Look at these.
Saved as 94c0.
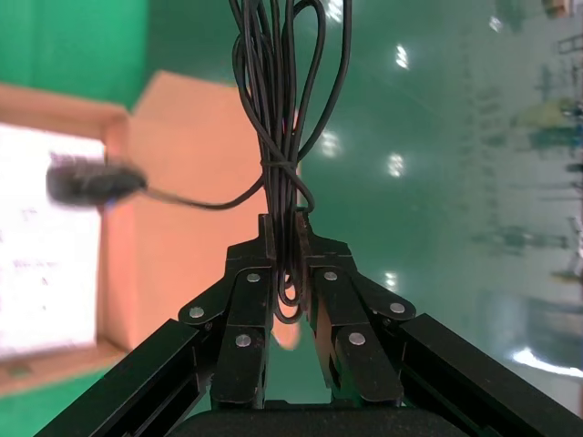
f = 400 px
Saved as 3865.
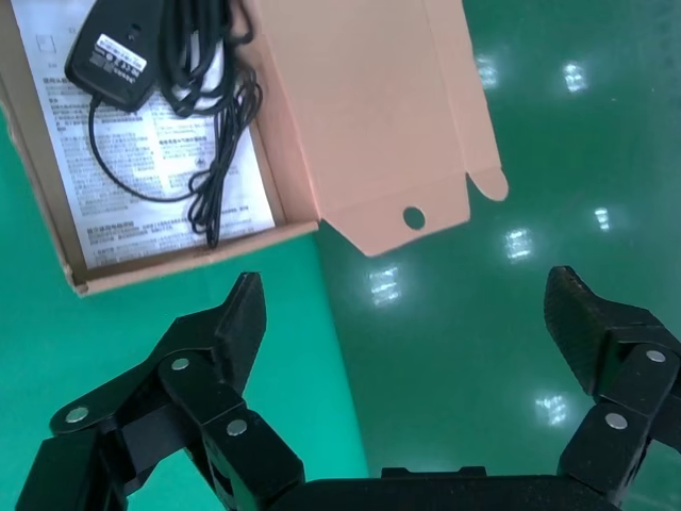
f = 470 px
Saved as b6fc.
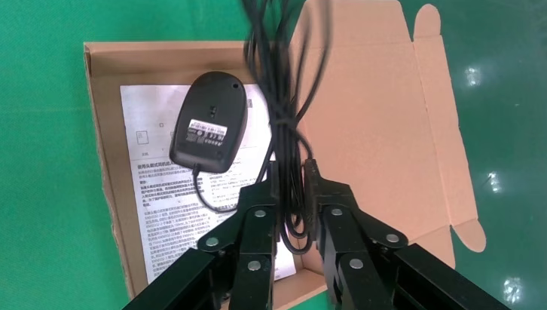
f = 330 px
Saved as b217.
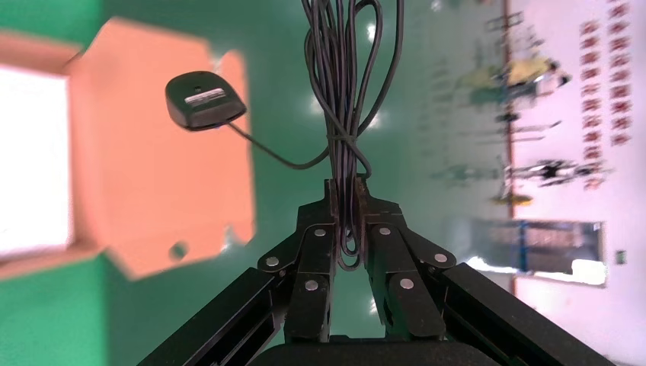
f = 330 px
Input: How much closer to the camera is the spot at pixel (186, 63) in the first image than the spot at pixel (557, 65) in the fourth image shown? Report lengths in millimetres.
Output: 2833 mm
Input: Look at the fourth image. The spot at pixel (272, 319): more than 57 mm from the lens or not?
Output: Yes
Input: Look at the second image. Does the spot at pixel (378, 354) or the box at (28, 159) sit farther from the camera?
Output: The spot at pixel (378, 354)
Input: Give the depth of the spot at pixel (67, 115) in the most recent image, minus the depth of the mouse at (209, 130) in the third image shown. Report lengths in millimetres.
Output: 114 mm
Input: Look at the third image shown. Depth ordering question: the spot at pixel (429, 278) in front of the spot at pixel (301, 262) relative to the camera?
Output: Yes
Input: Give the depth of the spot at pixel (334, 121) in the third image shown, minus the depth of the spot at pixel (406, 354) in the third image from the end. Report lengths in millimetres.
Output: -150 mm
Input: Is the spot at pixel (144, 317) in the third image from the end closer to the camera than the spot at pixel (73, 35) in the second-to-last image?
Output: No
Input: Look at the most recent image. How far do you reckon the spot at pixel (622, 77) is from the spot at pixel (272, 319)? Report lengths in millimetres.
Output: About 4196 mm
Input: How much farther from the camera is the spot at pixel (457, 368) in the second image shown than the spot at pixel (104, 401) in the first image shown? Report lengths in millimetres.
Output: 457 mm
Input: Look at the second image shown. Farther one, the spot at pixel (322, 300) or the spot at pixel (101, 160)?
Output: The spot at pixel (322, 300)
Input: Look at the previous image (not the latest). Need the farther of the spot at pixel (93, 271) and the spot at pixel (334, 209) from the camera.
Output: The spot at pixel (93, 271)
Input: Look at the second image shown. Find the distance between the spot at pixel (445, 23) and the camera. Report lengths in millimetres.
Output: About 464 mm
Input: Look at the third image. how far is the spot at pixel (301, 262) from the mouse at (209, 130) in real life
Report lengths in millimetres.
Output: About 177 mm
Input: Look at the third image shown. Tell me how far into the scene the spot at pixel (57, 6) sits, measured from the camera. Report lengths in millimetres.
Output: About 276 mm
